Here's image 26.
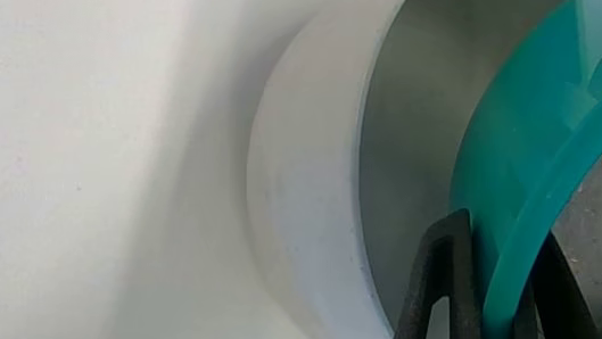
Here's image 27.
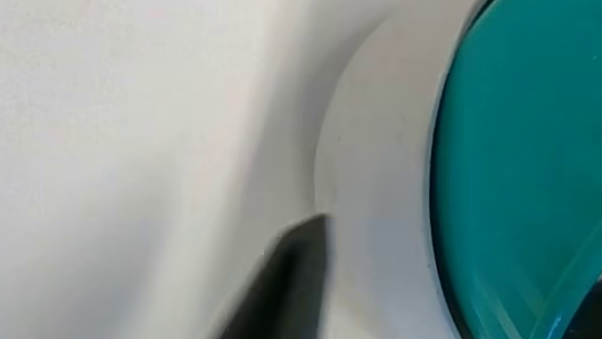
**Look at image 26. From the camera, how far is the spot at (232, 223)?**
21.8 centimeters

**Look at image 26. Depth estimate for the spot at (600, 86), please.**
7.6 centimeters

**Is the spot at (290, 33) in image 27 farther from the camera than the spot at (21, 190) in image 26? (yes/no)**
yes

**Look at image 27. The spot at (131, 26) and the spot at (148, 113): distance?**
2.1 centimeters

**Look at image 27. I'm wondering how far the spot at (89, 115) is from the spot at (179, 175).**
2.7 centimeters

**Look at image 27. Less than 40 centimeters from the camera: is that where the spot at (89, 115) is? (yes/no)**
yes

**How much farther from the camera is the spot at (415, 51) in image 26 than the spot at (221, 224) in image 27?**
4.4 centimeters

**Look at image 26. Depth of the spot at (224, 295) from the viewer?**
21.5 centimeters

